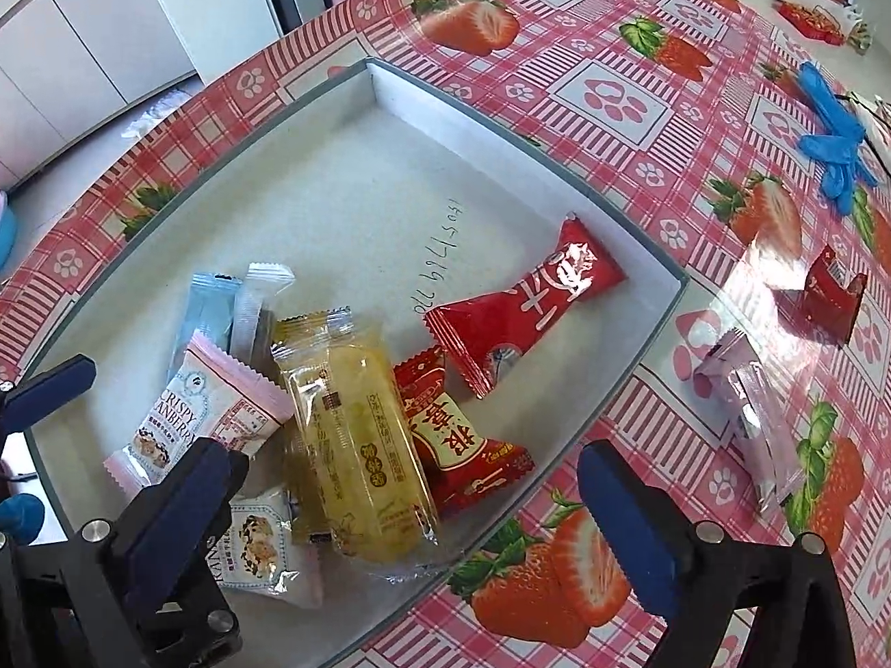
Planning a pinch grasp on the yellow packet near (338, 376): how wide is it? I need it in centimetres. A rough figure will do.
Answer: 4 cm
please estimate depth for the yellow packet near (338, 376)
I need it in centimetres. A rough figure will do.
Answer: 16 cm
